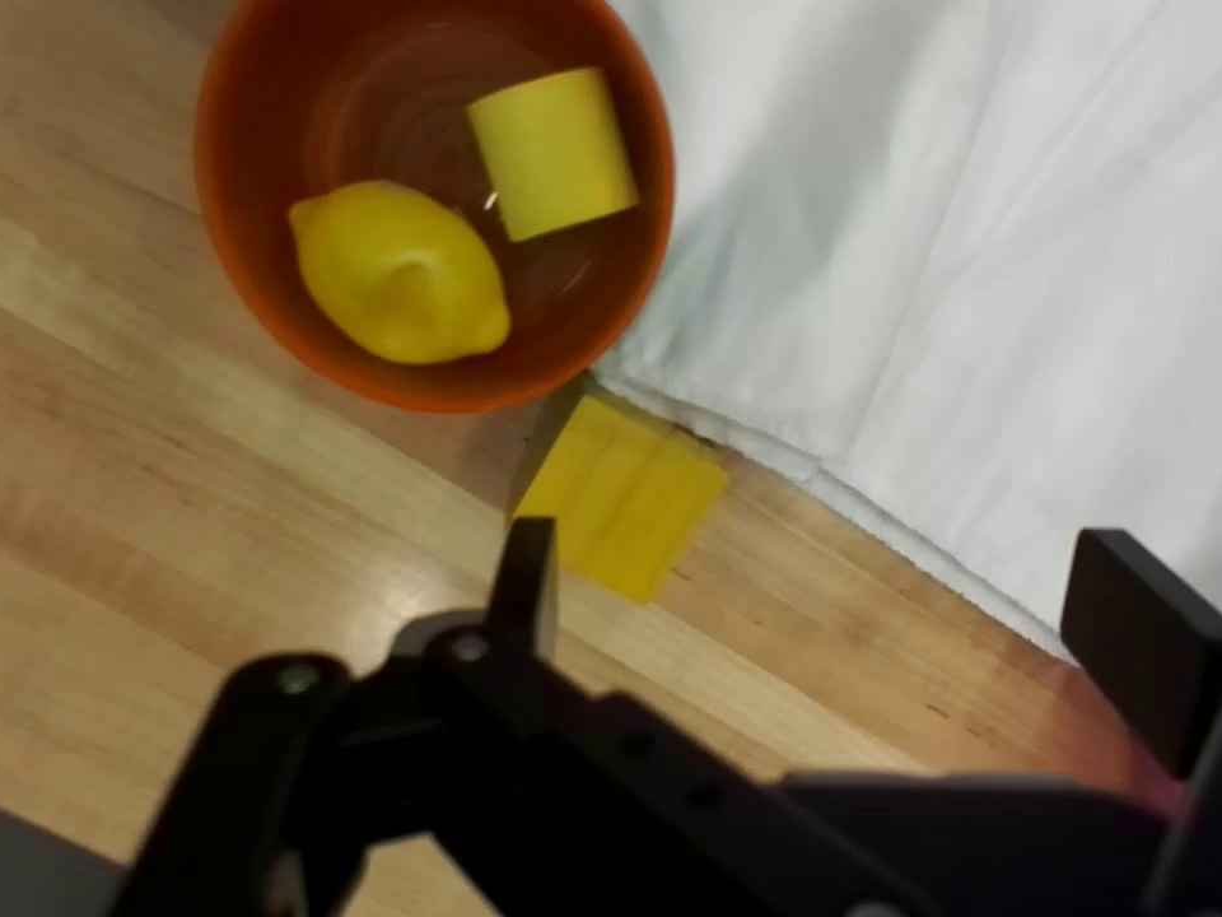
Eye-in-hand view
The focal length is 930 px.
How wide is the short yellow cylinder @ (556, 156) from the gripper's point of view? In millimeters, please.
35 millimeters or so.
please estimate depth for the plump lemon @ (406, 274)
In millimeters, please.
Looks like 233 millimeters.
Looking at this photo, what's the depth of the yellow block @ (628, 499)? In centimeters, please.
27.5 centimeters.
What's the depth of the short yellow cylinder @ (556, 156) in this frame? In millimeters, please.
231 millimeters or so.
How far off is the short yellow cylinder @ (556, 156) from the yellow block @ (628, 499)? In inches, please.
They're about 3.9 inches apart.
